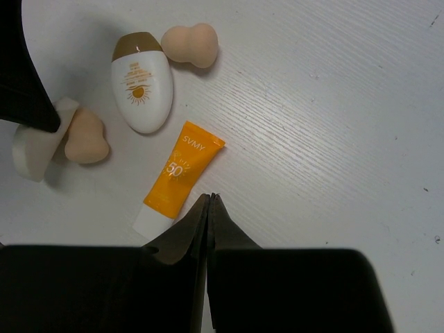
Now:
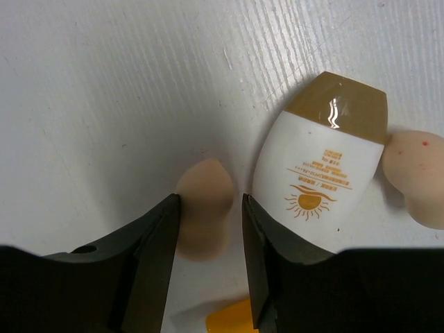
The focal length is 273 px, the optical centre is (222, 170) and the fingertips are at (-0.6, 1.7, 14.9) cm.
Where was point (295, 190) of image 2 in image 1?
[128, 91]
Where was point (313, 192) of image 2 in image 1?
[137, 87]
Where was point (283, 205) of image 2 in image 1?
[128, 102]
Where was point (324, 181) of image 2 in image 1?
[138, 78]
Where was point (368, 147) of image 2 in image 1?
[148, 53]
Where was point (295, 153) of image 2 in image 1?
[119, 76]
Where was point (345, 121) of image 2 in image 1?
[130, 49]
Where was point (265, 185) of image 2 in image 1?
[117, 99]
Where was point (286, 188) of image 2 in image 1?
[125, 92]
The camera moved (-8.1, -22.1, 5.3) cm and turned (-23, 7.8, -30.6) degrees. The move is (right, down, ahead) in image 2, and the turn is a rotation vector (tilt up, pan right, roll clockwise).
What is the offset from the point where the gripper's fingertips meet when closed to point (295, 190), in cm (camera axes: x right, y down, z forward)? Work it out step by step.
Same point in image 1: (128, 91)
Lens distortion: small
Corrected for the turn = (128, 91) rotated by (23, -7.8, 30.6) degrees = (160, -124)
Parallax in y = -124 - 190 = -314 px
Pixels from centre = -124 - 170 = -294 px
Depth = (focal length * move down - pixels from centre * move ahead) / parallax = (273 * (-22.1) - (-294) * 5.3) / (-314) = (-6033.3 - (-1558.2)) / (-314) = -4475.1 / (-314) = 14.3 cm
Right of the camera = (x - centre x) * depth / focal length = (295 - 222) * 14.3 / 273 = 3.8 cm
Down from the camera = (y - centre y) * depth / focal length = (190 - 170) * 14.3 / 273 = 1.0 cm
Offset = (right, down, depth) - fingertips = (3.8, 1.0, 14.3) - (-0.6, 1.7, 14.9) = (4.4, -0.7, -0.6) cm
Between the fingers? maybe
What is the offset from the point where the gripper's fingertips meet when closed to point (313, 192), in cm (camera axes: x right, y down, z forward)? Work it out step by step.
Same point in image 1: (137, 87)
Lens distortion: small
Corrected for the turn = (137, 87) rotated by (23, -7.8, 30.6) degrees = (174, -121)
Parallax in y = -121 - 192 = -313 px
Pixels from centre = -121 - 170 = -291 px
Depth = (focal length * move down - pixels from centre * move ahead) / parallax = (273 * (-22.1) - (-291) * 5.3) / (-313) = (-6033.3 - (-1542.3)) / (-313) = -4491 / (-313) = 14.3 cm
Right of the camera = (x - centre x) * depth / focal length = (313 - 222) * 14.3 / 273 = 4.8 cm
Down from the camera = (y - centre y) * depth / focal length = (192 - 170) * 14.3 / 273 = 1.2 cm
Offset = (right, down, depth) - fingertips = (4.8, 1.2, 14.3) - (-0.6, 1.7, 14.9) = (5.4, -0.5, -0.6) cm
Between the fingers? no
